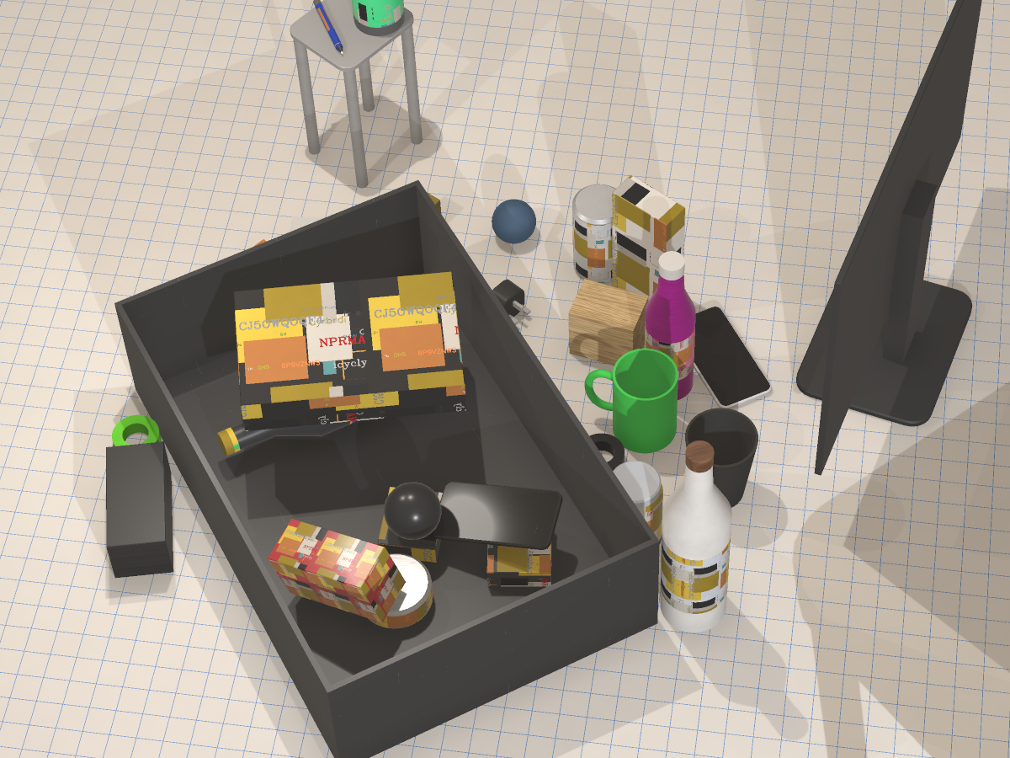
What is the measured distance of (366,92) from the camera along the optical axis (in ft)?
11.233

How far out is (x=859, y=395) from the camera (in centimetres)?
312.9

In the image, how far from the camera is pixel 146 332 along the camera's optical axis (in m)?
3.106

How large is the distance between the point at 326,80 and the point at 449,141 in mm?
205

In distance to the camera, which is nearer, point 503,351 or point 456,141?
point 503,351

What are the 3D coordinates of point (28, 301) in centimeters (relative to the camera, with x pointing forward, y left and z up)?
(327.7, 60.4, 9.9)

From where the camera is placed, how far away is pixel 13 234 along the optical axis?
3.345m

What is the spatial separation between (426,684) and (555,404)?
0.369 metres

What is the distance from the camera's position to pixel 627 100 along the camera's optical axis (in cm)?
345.0

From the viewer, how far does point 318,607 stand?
298.2 centimetres

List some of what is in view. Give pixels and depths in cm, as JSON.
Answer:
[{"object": "mug", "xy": [640, 399], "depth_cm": 301.7}, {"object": "phone", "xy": [725, 361], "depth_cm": 317.0}]

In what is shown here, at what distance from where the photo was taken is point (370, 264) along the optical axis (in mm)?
3216

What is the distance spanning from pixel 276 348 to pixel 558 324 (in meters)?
0.397

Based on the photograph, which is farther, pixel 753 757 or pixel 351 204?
pixel 351 204

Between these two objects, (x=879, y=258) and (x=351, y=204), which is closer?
(x=879, y=258)

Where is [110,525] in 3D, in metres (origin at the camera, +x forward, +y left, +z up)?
(2.984, 0.455, -0.170)

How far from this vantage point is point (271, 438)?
3.130 m

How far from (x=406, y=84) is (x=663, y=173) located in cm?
35.3
